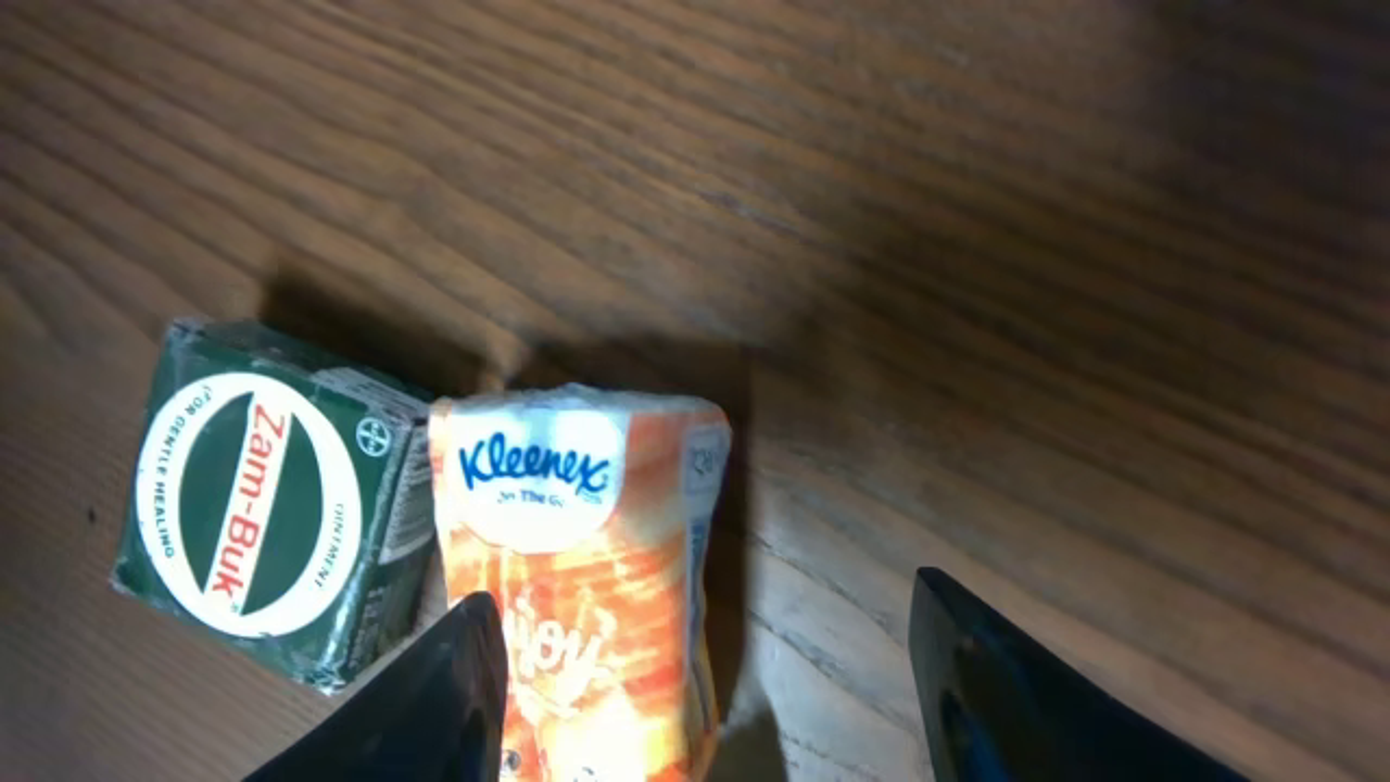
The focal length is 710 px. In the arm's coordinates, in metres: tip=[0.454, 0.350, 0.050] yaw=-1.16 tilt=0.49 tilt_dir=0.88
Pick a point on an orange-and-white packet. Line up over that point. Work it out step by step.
Orange-and-white packet: pixel (576, 468)
Spot straight below the gripper: (749, 556)
Error right in the image ≈ -0.026 m
Error up in the image ≈ 0.021 m
Image right, in the arm's axes = (cos(yaw), sin(yaw)) = (cos(-1.16), sin(-1.16)) = (0.399, -0.917)
Image up, in the arm's axes = (-sin(yaw), cos(yaw)) = (0.917, 0.399)
Move = error right × image right + error up × image up = -0.026 × (0.399, -0.917) + 0.021 × (0.917, 0.399) = (0.009, 0.032) m
Goal = tip + move = (0.454, 0.350) + (0.009, 0.032) = (0.463, 0.382) m
Distance to move = √(0.009² + 0.032²) = 0.033 m
Already lined up (within 0.02 m)? 0.033 ≥ 0.02, so no
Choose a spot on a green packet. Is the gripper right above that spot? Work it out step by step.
Green packet: pixel (276, 535)
Spot straight below the gripper: (749, 556)
Error right in the image ≈ -0.096 m
Error up in the image ≈ 0.004 m
Image right, in the arm's axes = (cos(yaw), sin(yaw)) = (cos(-1.16), sin(-1.16)) = (0.399, -0.917)
Image up, in the arm's axes = (-sin(yaw), cos(yaw)) = (0.917, 0.399)
Move = error right × image right + error up × image up = -0.096 × (0.399, -0.917) + 0.004 × (0.917, 0.399) = (-0.035, 0.090) m
Goal = tip + move = (0.454, 0.350) + (-0.035, 0.090) = (0.419, 0.440) m
Distance to move = √((-0.035)² + 0.090²) = 0.097 m
Lined up (within 0.02 m)? 0.097 ≥ 0.02, so no
